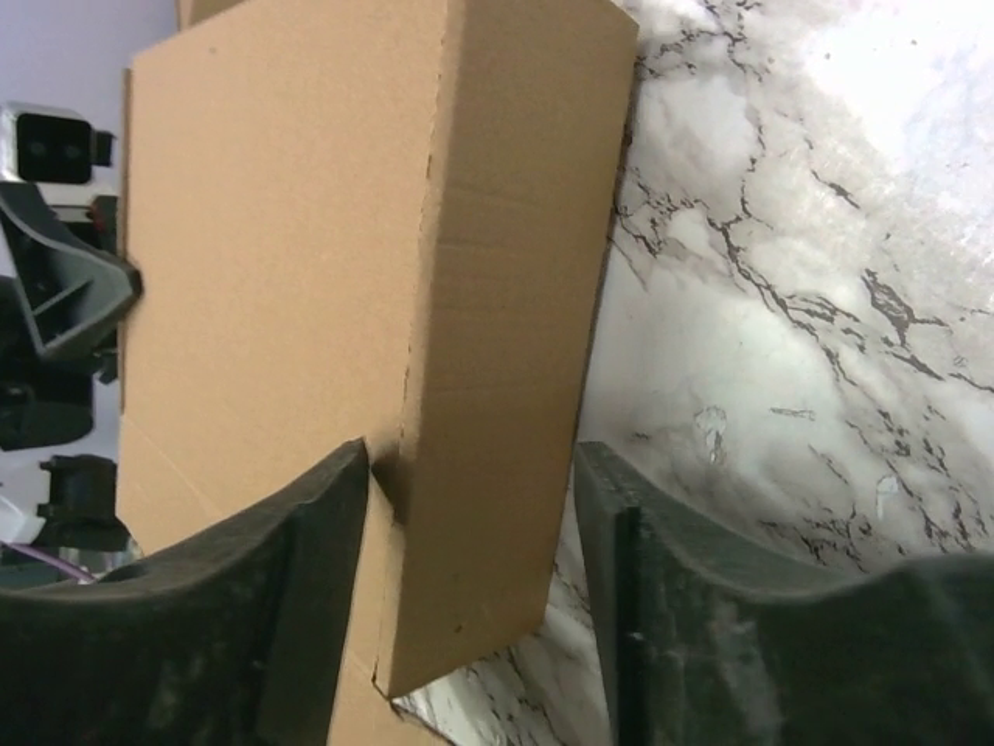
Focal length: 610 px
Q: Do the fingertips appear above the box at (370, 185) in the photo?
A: no
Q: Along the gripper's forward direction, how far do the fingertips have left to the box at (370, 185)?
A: ~5.2 centimeters
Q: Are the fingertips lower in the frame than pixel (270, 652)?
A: no
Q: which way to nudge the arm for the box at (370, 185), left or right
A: left
